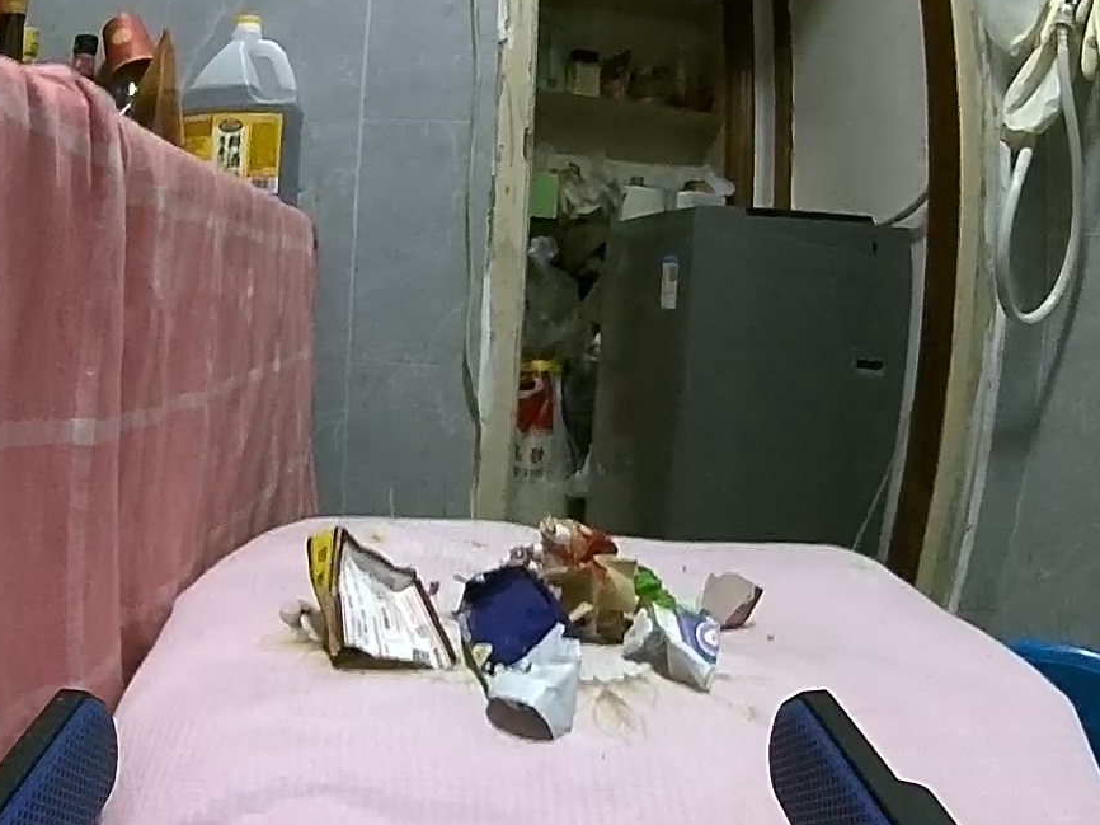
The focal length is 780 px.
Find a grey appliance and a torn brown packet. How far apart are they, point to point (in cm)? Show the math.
Grey appliance: at (747, 381), depth ≈ 130.7 cm
Torn brown packet: at (381, 617), depth ≈ 33.8 cm
Gap across the image ≈ 62.3 cm
Depth gap = 130.7 - 33.8 = 96.9 cm
Distance = √(gap across the image² + depth gap²) = √(62.3² + 96.9²) = 115.2 cm
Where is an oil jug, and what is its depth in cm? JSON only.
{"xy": [241, 108], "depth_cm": 77.9}
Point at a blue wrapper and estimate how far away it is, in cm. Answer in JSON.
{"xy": [508, 613], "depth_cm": 34.7}
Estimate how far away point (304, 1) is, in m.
0.82
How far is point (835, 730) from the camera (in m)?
0.09
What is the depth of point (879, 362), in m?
1.32
